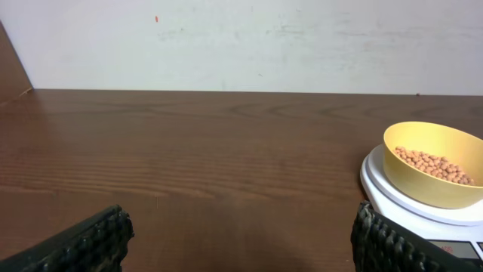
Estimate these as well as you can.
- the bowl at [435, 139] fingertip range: 33.3 centimeters.
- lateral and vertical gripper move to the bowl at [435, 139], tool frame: Right by 24.8 centimeters, down by 7.0 centimeters.
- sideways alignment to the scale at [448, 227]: Right by 21.7 centimeters.
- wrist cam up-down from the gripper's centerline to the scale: Down by 12.6 centimeters.
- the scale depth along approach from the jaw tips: 11.8 centimeters.
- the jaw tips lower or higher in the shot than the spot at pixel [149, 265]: Higher.
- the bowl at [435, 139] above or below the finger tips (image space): Above.
